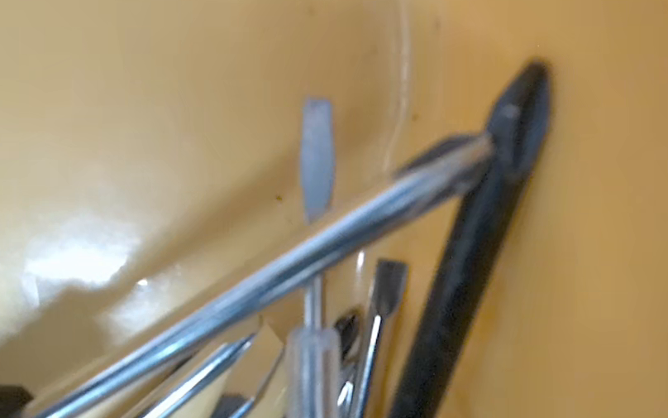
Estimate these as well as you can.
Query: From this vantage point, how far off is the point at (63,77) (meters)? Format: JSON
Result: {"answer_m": 0.097}
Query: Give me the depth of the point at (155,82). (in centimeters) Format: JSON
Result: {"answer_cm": 9.8}
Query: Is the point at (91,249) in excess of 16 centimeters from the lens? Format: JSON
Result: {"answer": false}
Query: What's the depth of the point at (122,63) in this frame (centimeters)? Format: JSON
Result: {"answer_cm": 9.7}
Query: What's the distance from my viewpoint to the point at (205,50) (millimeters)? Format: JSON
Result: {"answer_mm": 98}
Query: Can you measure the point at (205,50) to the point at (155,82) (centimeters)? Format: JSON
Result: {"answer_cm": 1.0}
